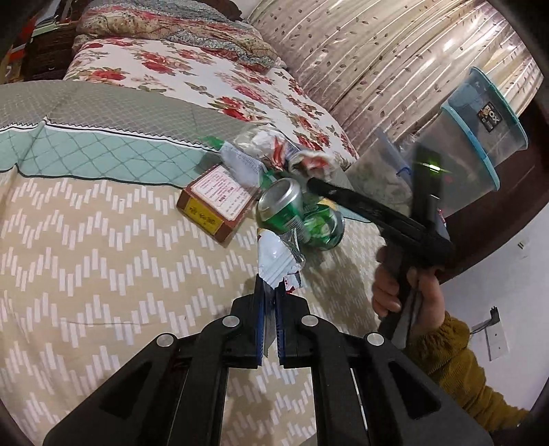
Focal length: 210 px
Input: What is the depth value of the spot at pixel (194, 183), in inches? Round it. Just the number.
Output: 7
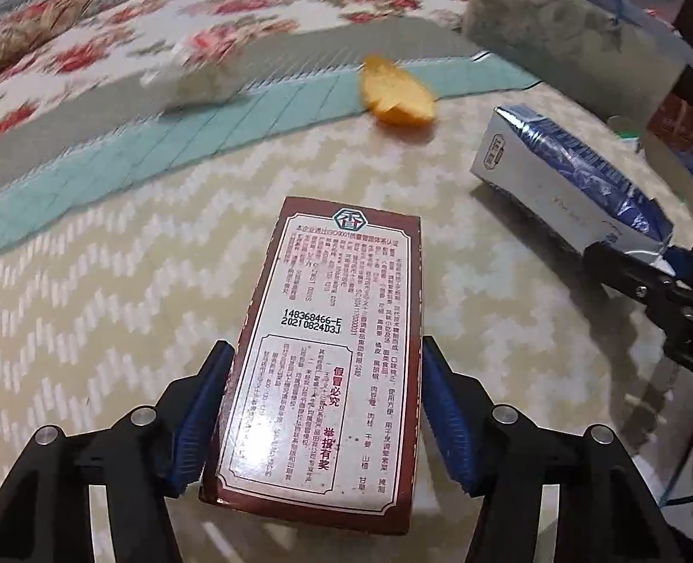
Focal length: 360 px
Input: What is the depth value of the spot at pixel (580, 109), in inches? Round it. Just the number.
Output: 13
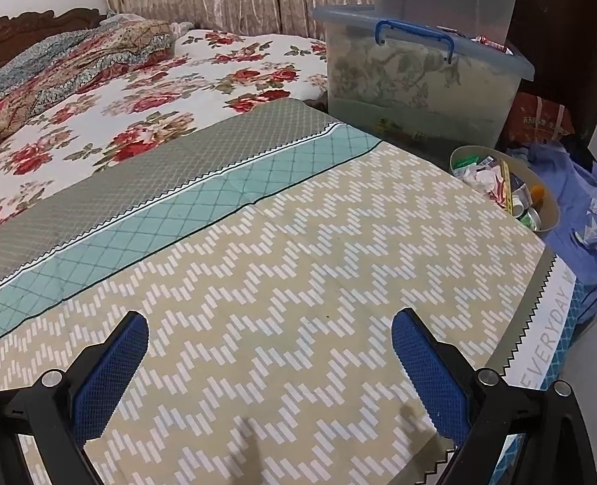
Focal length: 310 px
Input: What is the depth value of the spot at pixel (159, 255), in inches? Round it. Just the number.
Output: 11
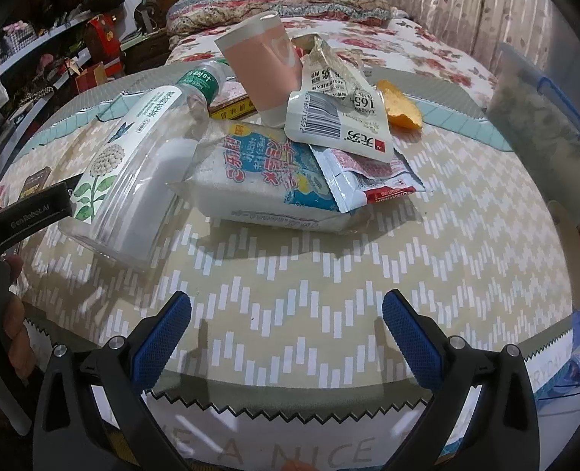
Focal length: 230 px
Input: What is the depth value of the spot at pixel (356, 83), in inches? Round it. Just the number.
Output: 6
